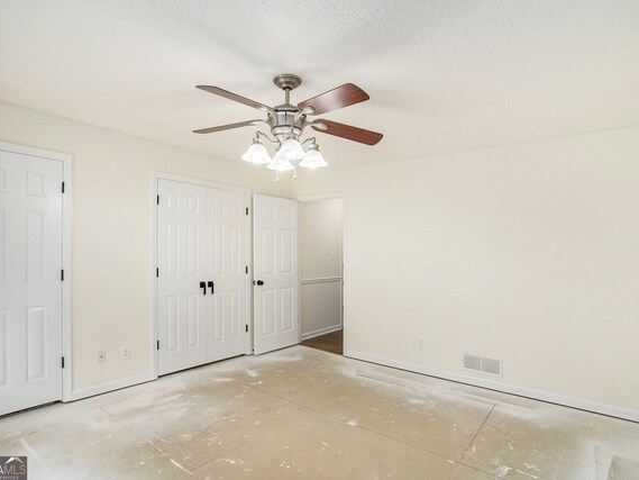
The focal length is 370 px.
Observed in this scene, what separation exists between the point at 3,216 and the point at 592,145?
485cm

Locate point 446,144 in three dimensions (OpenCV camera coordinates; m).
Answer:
(1.26, -0.95, 3.65)

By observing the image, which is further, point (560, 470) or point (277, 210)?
point (277, 210)

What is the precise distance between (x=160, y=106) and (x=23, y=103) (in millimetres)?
1086

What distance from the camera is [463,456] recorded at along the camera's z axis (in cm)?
240

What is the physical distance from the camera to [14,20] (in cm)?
176

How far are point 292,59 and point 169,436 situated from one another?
8.64 feet

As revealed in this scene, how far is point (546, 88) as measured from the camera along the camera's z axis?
94.2 inches

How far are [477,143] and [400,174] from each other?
37.5 inches

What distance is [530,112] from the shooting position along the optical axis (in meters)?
2.80

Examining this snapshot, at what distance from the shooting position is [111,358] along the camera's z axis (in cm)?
339

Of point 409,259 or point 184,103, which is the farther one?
point 409,259

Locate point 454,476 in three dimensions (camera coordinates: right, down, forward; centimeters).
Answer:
(80, 141, 219)

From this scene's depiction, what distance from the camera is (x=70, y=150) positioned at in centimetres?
314

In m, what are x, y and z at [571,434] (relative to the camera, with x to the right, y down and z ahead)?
(1.87, 1.44, 2.73)

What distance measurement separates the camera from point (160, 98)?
2628 mm

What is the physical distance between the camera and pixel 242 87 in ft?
7.93

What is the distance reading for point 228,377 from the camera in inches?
150

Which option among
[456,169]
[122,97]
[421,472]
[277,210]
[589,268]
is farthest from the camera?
[277,210]

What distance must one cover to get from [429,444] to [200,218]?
3105 mm

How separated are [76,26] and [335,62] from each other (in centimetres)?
133

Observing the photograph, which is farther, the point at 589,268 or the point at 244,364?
the point at 244,364

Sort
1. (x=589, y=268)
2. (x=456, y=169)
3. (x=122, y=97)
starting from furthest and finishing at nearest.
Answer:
(x=456, y=169)
(x=589, y=268)
(x=122, y=97)
